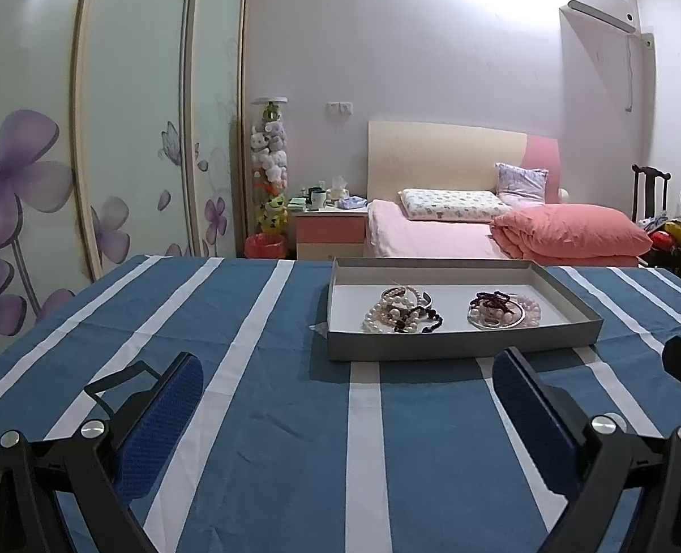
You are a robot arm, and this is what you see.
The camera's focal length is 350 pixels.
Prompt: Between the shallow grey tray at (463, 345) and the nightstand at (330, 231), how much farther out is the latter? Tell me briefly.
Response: Close to 182 cm.

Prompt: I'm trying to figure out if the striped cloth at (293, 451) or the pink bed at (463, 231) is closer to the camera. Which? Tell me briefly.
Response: The striped cloth is in front.

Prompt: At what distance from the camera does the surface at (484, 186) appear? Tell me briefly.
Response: The camera is 226 cm from the surface at (484, 186).

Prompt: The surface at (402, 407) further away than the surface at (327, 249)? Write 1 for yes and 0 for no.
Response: 0

